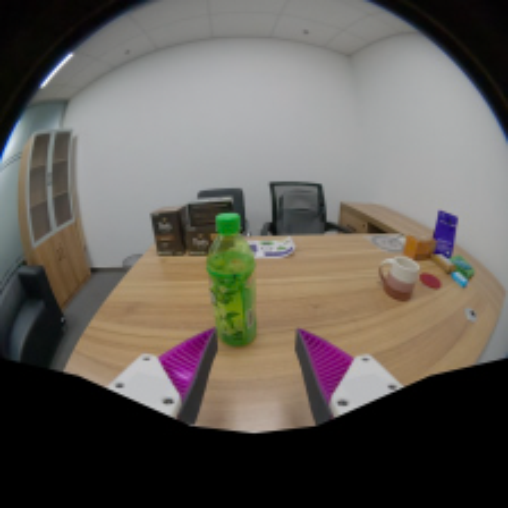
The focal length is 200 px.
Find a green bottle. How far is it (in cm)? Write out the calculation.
Location: (232, 282)
Edges: (209, 280), (252, 280)
Apparent size = 252 - 209 = 43 px
Actual size: about 5.5 cm
Distance = focal length * actual size / apparent size = 200 * 5.5 / 43 = 25.6 cm
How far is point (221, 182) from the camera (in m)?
1.643
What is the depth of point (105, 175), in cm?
146.9
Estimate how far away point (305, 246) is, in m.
0.660
